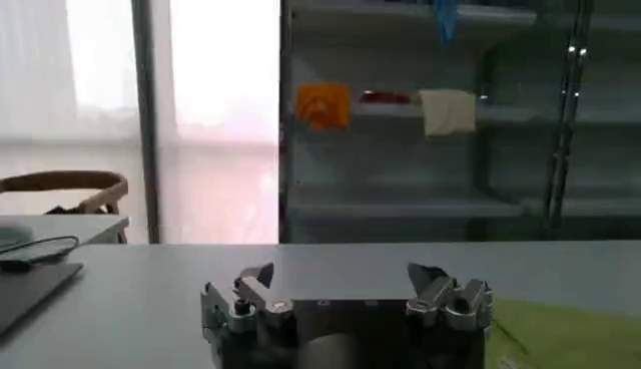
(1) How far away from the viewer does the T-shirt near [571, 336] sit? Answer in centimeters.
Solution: Close to 36.6 cm.
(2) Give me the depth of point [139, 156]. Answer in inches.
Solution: About 66.8 in from the camera.
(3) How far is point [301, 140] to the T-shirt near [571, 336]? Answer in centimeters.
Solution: My estimate is 125.6 cm.
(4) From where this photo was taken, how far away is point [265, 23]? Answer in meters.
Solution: It's roughly 1.580 m from the lens.
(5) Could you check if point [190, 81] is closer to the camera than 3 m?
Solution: Yes.
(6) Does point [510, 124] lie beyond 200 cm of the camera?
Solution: No.
